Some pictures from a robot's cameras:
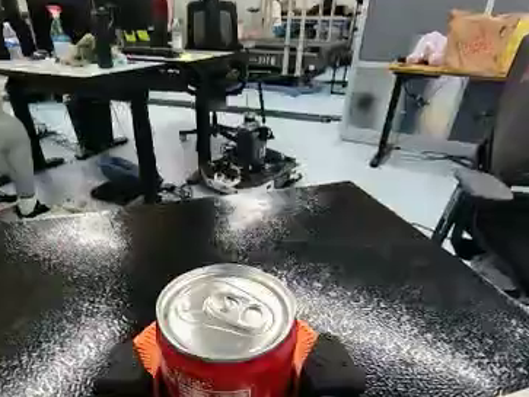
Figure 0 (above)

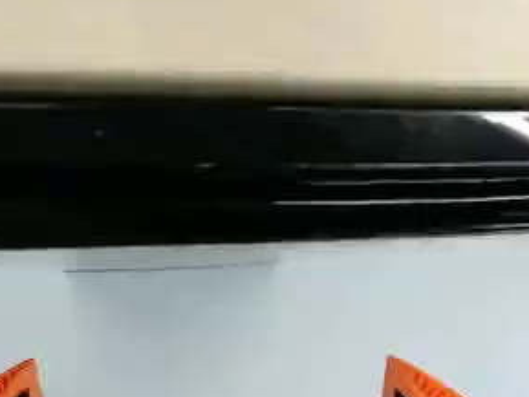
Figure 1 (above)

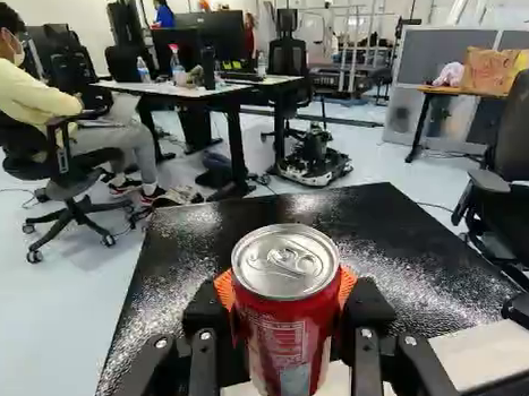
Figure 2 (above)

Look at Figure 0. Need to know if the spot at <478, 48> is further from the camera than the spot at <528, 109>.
Yes.
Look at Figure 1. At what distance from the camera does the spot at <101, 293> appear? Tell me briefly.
Its depth is about 0.84 metres.
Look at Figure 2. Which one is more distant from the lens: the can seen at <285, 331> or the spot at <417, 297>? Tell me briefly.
The spot at <417, 297> is more distant.
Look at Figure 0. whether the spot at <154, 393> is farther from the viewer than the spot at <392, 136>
No.
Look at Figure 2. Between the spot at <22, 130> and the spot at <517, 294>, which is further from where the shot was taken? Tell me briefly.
It would be the spot at <22, 130>.
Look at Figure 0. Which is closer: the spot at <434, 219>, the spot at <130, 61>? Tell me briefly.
The nearer one is the spot at <130, 61>.
